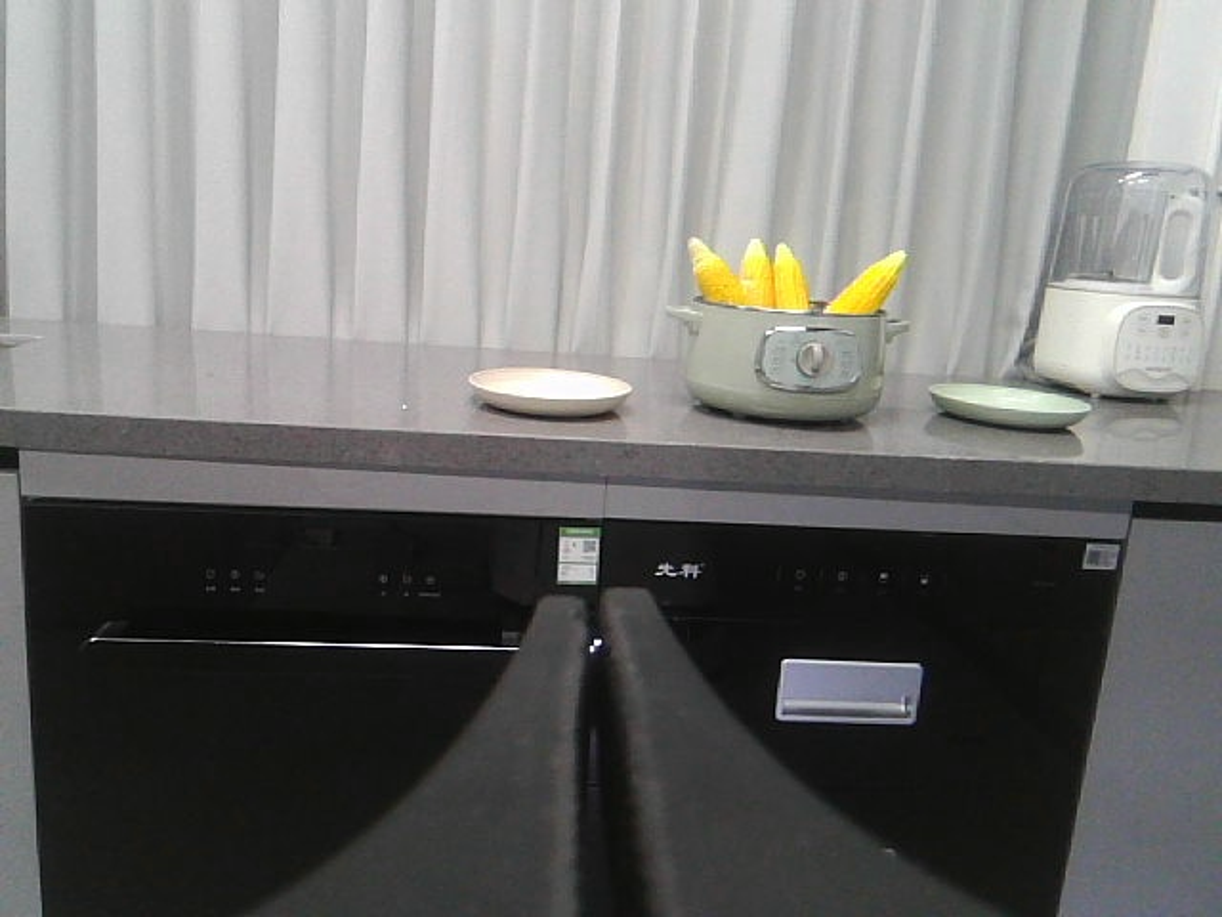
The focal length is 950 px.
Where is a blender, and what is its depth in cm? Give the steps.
Location: (1121, 325)
Edge pixels: (1116, 394), (1129, 163)
Size in the image = √((1129 − 1116)² + (394 − 163)²) = 231 px
Physical size ≈ 35.1 cm
Depth = focal length × physical size ÷ size in the image = 950 × 35.1 ÷ 231 = 144.4 cm
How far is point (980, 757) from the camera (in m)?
1.088
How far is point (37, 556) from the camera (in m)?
0.931
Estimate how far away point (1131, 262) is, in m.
1.477
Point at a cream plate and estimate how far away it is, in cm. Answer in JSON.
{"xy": [1028, 409], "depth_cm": 114.4}
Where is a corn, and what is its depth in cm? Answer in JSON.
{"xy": [863, 297], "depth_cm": 113.0}
